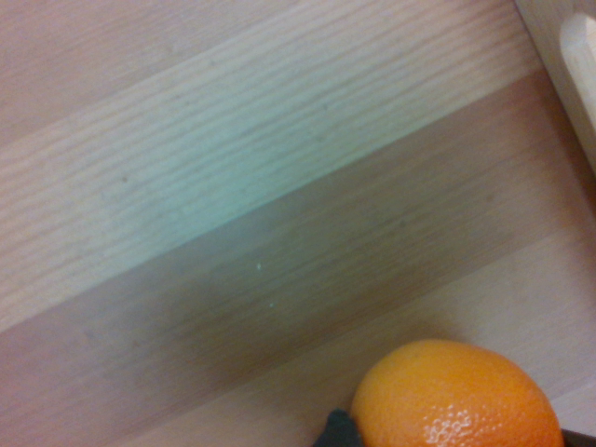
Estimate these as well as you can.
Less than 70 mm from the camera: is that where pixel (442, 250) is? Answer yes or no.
no
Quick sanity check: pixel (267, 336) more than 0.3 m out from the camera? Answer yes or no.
no
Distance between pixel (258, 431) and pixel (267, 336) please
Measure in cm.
roughly 3 cm
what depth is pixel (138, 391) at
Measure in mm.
The camera is 156 mm from pixel (138, 391).
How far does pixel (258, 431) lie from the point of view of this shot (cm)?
It's 16 cm away.
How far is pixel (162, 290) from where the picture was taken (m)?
About 0.16 m from the camera.
